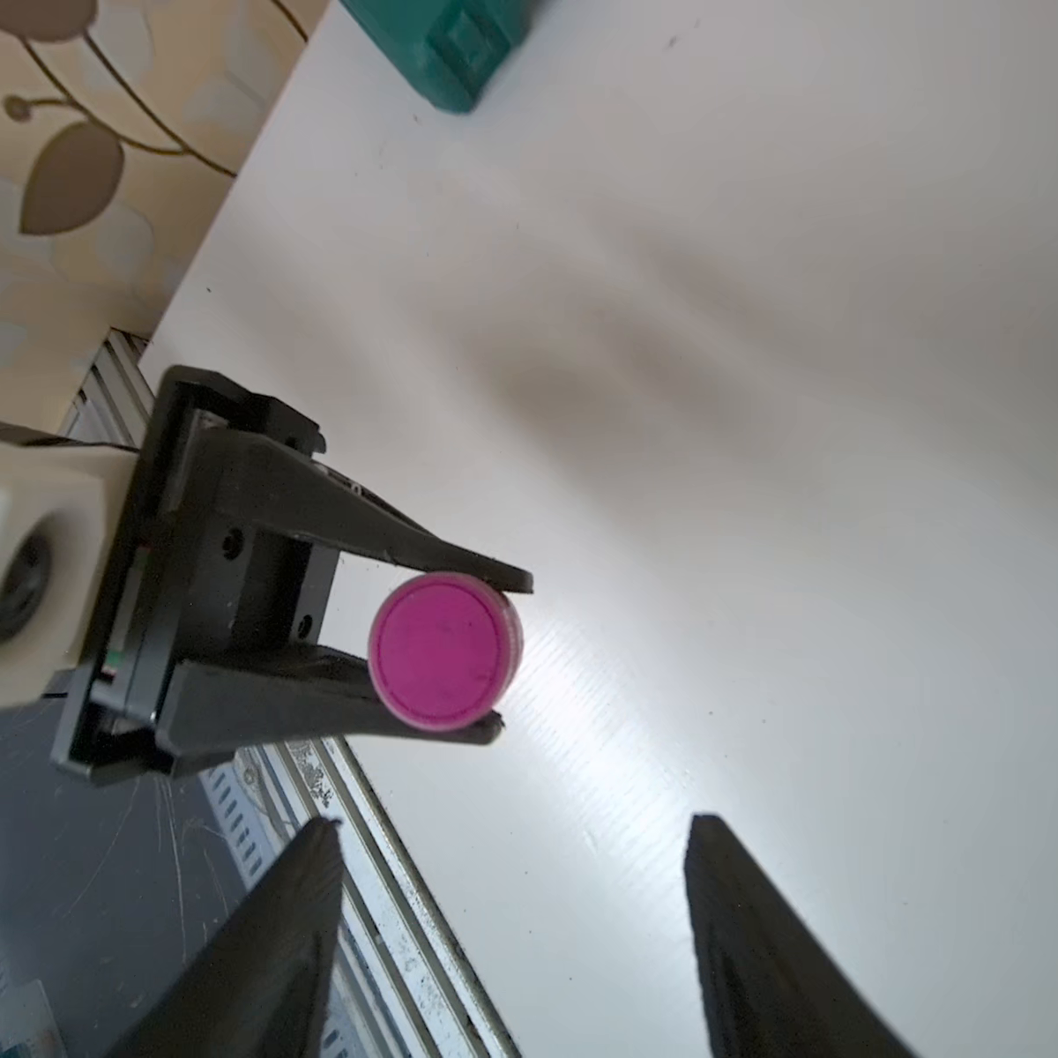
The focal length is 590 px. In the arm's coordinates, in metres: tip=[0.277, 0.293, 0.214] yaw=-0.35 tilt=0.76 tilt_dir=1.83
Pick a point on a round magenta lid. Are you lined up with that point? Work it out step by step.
Round magenta lid: pixel (448, 629)
Spot straight below the gripper: (712, 698)
Gap right in the picture ≈ -0.036 m
Gap up in the picture ≈ 0.033 m
Picture right, in the arm's axes = (cos(yaw), sin(yaw)) = (cos(-0.35), sin(-0.35)) = (0.939, -0.343)
Picture up, in the arm's axes = (-sin(yaw), cos(yaw)) = (0.343, 0.939)
Move = gap right × picture right + gap up × picture up = -0.036 × (0.939, -0.343) + 0.033 × (0.343, 0.939) = (-0.022, 0.043) m
Target = tip + move = (0.277, 0.293) + (-0.022, 0.043) = (0.255, 0.336) m
Length of the move = √((-0.022)² + 0.043²) = 0.048 m
Lined up (within 0.02 m)? 0.048 ≥ 0.02, so no
